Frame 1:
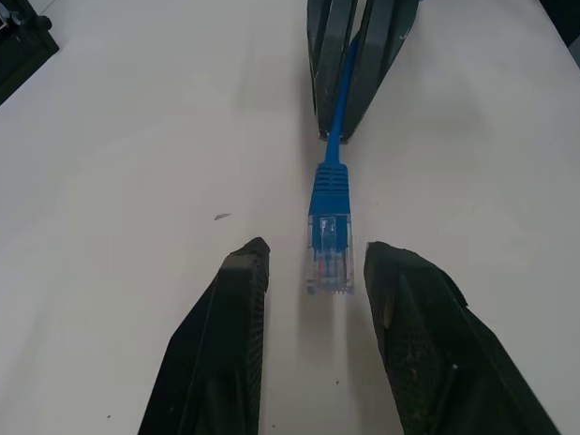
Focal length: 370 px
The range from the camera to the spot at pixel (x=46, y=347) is 0.137 m.
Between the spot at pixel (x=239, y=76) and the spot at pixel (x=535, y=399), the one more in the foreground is the spot at pixel (x=535, y=399).
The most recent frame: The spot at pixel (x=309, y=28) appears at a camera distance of 0.115 m.
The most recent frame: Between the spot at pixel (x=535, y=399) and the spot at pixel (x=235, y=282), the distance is 0.061 m.
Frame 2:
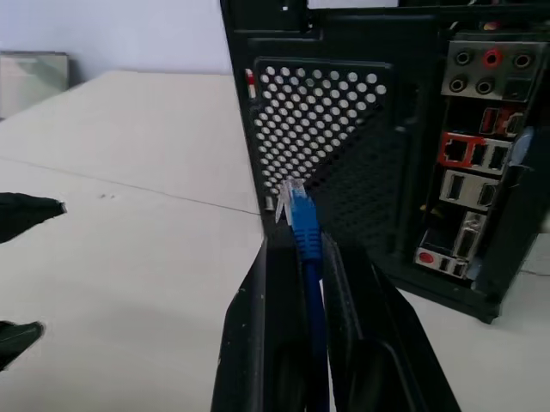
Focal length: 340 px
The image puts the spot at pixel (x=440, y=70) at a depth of 0.160 m.
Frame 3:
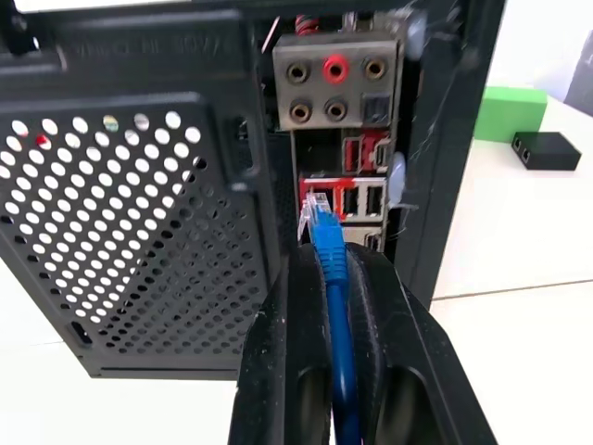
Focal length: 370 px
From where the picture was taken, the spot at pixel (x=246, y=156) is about 0.130 m away.
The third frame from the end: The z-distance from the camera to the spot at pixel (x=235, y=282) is 0.088 m.
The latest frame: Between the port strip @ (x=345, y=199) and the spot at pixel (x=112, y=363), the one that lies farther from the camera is the spot at pixel (x=112, y=363).
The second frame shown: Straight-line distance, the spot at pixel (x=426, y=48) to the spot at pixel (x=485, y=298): 0.166 m.
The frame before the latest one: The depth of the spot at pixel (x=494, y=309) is 0.224 m.
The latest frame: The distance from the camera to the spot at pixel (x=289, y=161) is 0.131 m.
